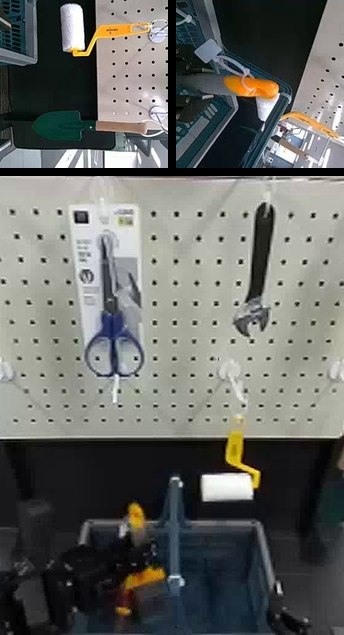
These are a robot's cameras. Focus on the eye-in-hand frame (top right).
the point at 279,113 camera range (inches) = 10
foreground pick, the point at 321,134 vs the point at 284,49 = point at 284,49
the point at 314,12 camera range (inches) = 8
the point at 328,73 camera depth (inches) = 10
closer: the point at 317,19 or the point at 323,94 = point at 317,19
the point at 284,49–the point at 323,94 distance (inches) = 5
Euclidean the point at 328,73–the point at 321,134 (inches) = 10
